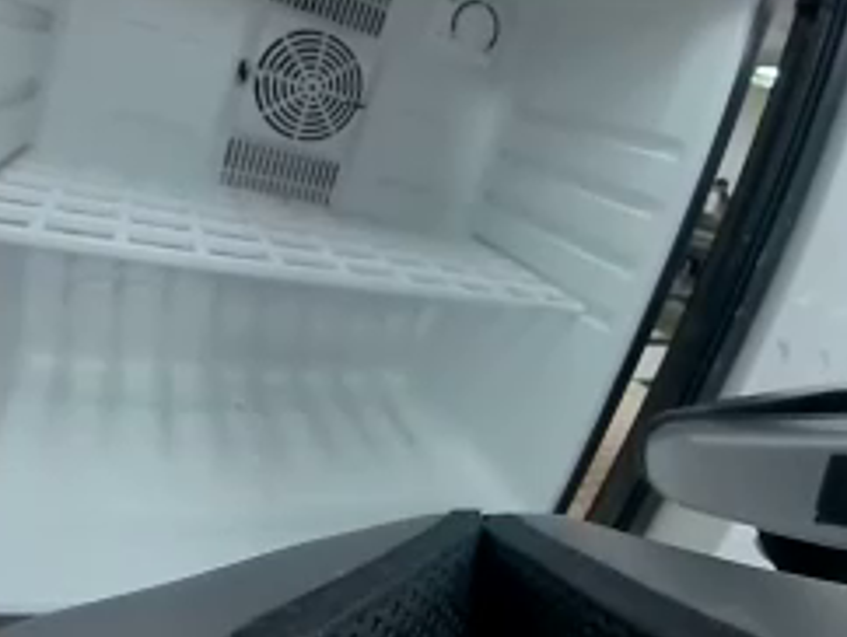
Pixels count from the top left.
The span of the fan vent at column 302, row 75 from edge to edge is three inches.
Measured from the camera, the fan vent at column 302, row 75 is fourteen inches away.
